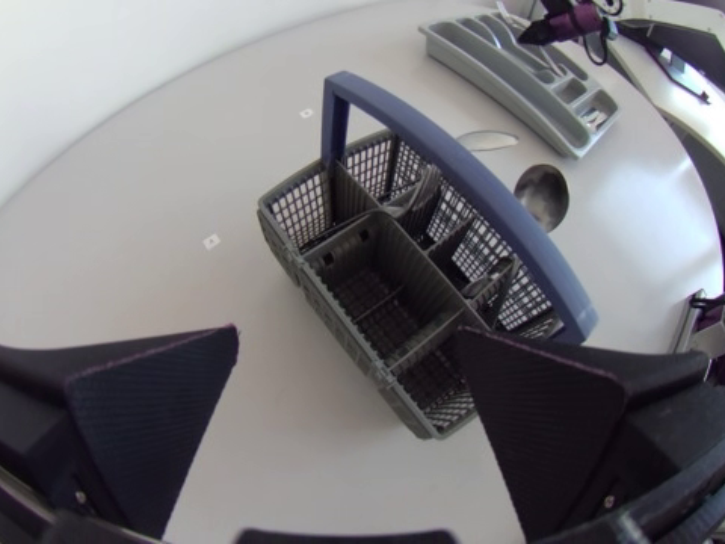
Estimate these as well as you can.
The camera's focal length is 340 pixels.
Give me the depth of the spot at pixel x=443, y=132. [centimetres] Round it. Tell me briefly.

The camera is separated from the spot at pixel x=443, y=132 by 16 cm.

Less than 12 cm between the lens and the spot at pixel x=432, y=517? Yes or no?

no

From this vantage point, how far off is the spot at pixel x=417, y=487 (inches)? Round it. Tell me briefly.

The depth of the spot at pixel x=417, y=487 is 11 in.

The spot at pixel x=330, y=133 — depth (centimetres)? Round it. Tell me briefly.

The depth of the spot at pixel x=330, y=133 is 23 cm.

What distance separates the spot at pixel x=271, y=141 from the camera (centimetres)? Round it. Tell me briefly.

Measured from the camera, the spot at pixel x=271, y=141 is 43 cm away.

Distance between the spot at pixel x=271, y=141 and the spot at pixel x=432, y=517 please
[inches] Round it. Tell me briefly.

From the spot at pixel x=271, y=141 to the spot at pixel x=432, y=517 it is 19 in.

